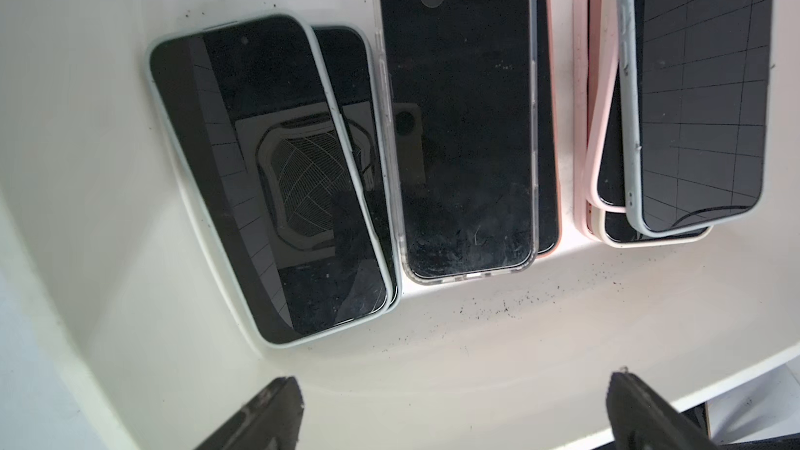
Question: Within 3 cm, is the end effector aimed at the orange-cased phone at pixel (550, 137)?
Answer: No

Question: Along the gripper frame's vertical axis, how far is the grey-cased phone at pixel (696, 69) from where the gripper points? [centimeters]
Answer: Up 6.9 cm

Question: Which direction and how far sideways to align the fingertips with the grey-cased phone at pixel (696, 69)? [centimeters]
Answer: Right 12.2 cm

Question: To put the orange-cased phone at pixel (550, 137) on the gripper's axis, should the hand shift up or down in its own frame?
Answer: Up

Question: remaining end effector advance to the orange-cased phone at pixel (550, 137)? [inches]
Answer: 4.4 in

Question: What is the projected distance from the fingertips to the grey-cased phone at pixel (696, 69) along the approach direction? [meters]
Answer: 0.105 m

